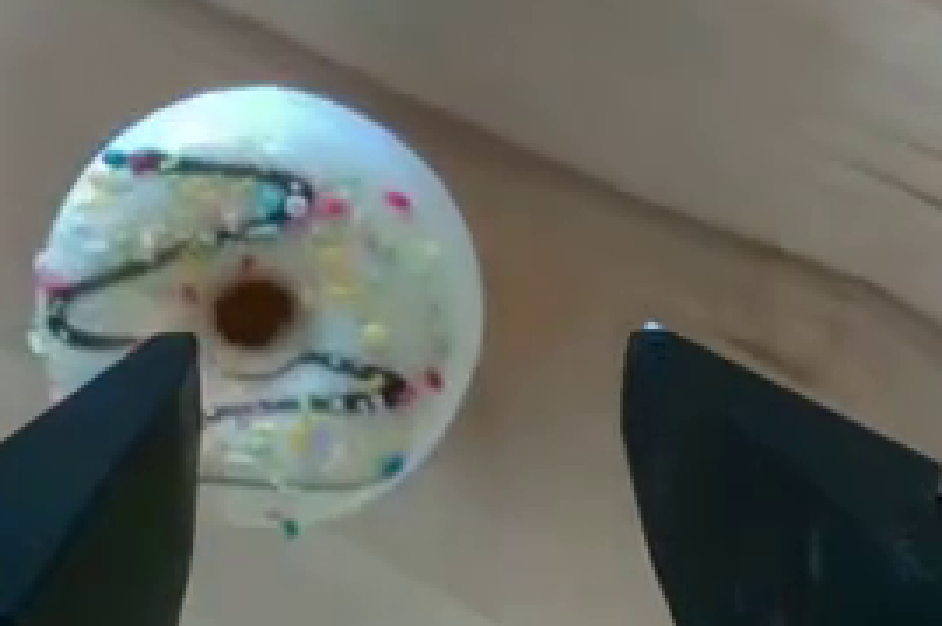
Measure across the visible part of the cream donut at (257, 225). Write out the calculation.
Real size ≈ 4.6 cm
Opposite edges: (90, 168), (447, 426)
Apparent size = √((447 - 90)² + (426 - 168)²) = 440 px
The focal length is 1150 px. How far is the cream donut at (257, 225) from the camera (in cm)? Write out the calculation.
Depth = focal length × real size / apparent size = 1150 × 4.6 / 440 = 12.0 cm
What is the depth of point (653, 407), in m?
0.101
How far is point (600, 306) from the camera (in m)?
0.134
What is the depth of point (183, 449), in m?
0.093
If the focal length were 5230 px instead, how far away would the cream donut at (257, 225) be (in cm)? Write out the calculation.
Depth = focal length × real size / apparent size = 5230 × 4.6 / 440 = 54.7 cm
